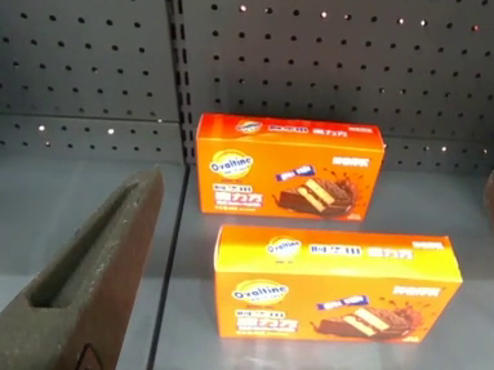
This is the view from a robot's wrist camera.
What is the longest dimension of the orange box at (329, 285)? Round it. -> 17 cm
